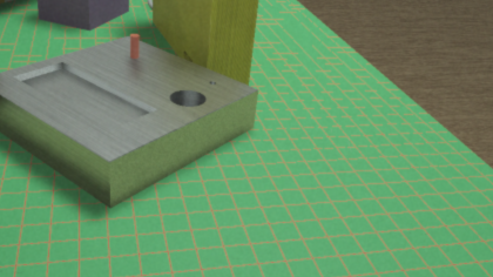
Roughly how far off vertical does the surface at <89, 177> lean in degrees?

0

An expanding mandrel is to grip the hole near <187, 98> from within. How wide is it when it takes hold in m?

0.026

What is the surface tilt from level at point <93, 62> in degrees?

0

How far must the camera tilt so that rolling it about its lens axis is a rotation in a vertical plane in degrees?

30

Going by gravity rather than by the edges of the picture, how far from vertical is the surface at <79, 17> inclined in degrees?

0

